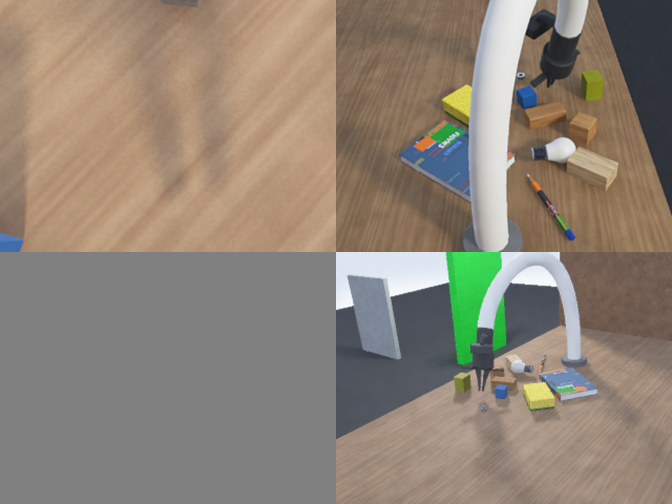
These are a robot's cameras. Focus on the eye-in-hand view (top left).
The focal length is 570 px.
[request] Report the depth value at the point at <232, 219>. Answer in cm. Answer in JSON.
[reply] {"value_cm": 14.5}
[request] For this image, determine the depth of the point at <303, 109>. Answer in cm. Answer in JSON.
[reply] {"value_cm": 15.0}
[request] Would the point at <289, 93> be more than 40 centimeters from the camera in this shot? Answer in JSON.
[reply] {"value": false}
